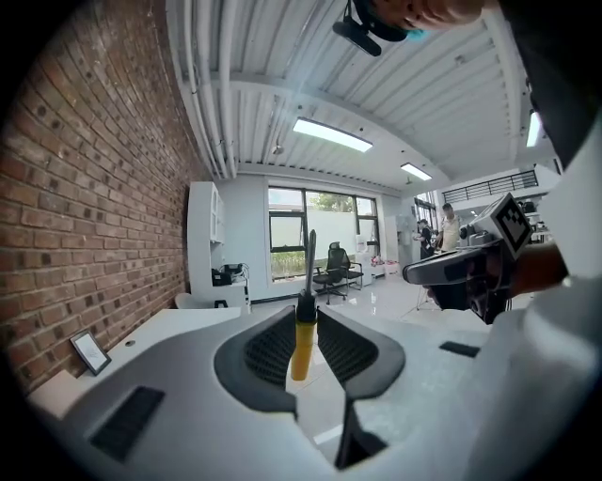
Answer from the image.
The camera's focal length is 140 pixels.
Is the screwdriver seen at <304, 316> more remote from the camera than the spot at pixel <185, 185>? -> Nope.
Need to know how much deeper the spot at pixel <379, 233> is than the spot at pixel <349, 271>. -> That's about 1.04 m.
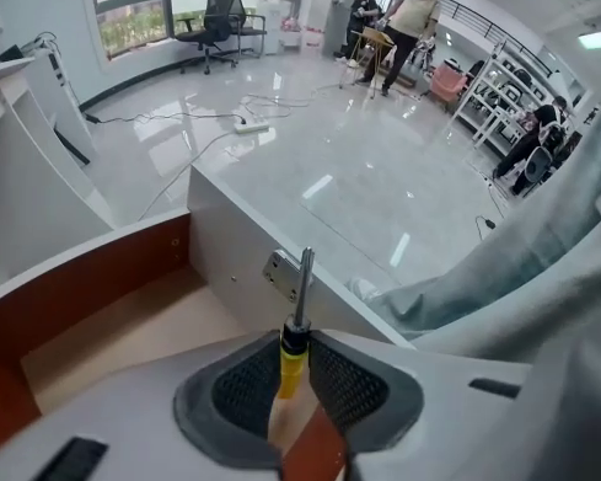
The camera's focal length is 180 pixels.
Is the spot at pixel <311, 105> more remote from the camera than the power strip seen at <252, 124>? -> Yep.
Need to know how much deeper the spot at pixel <221, 172> is than the spot at pixel <153, 332>. -> That's about 0.69 m.
